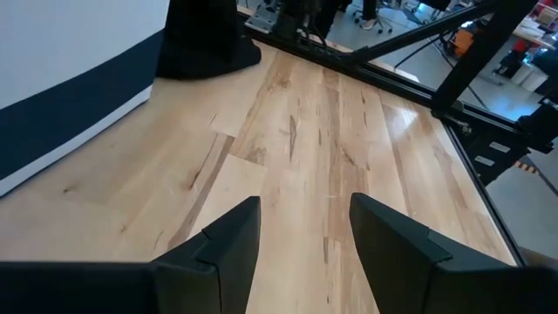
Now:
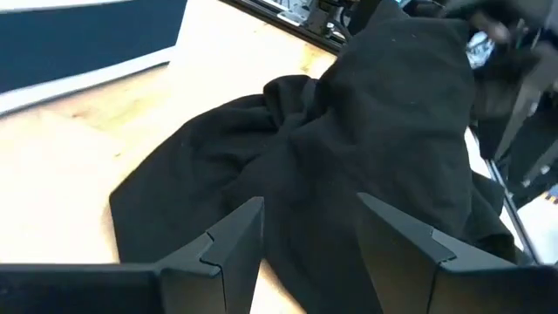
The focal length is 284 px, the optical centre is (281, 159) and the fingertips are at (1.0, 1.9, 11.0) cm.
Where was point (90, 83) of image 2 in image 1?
[75, 146]
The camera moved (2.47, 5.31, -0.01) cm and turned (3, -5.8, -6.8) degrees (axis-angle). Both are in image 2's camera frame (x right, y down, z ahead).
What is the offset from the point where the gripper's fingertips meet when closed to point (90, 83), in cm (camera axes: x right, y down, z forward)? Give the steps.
Match in image 1: (75, 146)
Lens distortion: small
Corrected for the turn = (75, 146) rotated by (-3, 5.8, 6.8) degrees = (118, 140)
Disparity in y = 140 − 83 = 57 px
Pixels from centre = 140 − 159 = -19 px
Depth = (focal length × move down − pixels from centre × move ahead) / disparity = (284 × 5.31 − (-19) × (-0.01)) / 57 = (1508.04 − 0.19) / 57 = 1507.85 / 57 = 26.5 cm
Right of the camera ≈ -18.1 cm
Down from the camera ≈ -7.3 cm
Offset = (right, down, depth) − fingertips = (-18.1, -7.3, 26.5) − (1.0, 1.9, 11.0) = (-19.1, -9.2, 15.5) cm
Between the fingers? no
